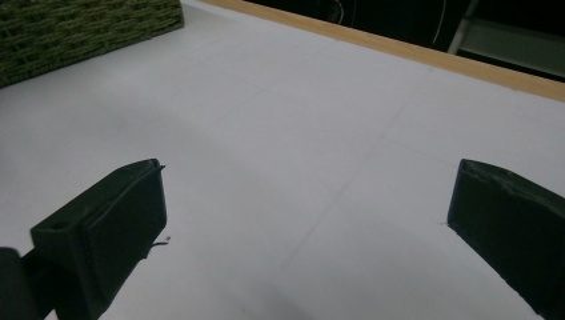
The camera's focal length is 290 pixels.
I'd like the distance from the camera to the spot at pixel (479, 87). A rough figure will do. Spell it out. twenty-nine centimetres
What distance is the spot at pixel (315, 290) from the camera at? A rough figure will do. Spell it out. fifteen centimetres
Estimate depth: the spot at pixel (415, 139). A rough figure will do. Spell it out. twenty-three centimetres
Which has the lower depth value, the spot at pixel (504, 94) or the spot at pixel (408, 163)? the spot at pixel (408, 163)
